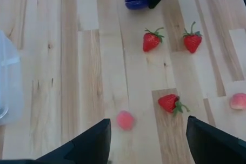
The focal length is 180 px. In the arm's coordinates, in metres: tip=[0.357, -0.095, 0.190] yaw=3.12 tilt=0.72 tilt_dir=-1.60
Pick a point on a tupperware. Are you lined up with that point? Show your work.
Tupperware: at (3, 71)
Where the gripper would land if lowered straight down: (137, 149)
Offset right in the picture ≈ -0.195 m
Offset up in the picture ≈ 0.102 m
Picture right, in the arm's axes = (cos(yaw), sin(yaw)) = (cos(3.12), sin(3.12)) = (-1.000, 0.022)
Picture up, in the arm's axes = (-sin(yaw), cos(yaw)) = (-0.022, -1.000)
Move = offset right · picture right + offset up · picture up = -0.195 · (-1.000, 0.022) + 0.102 · (-0.022, -1.000) = (0.193, -0.106) m
New position = tip + move = (0.357, -0.095) + (0.193, -0.106) = (0.550, -0.201) m
Length of the move = √(0.193² + (-0.106)²) = 0.220 m
Lined up (within 0.02 m)? 0.220 ≥ 0.02, so no
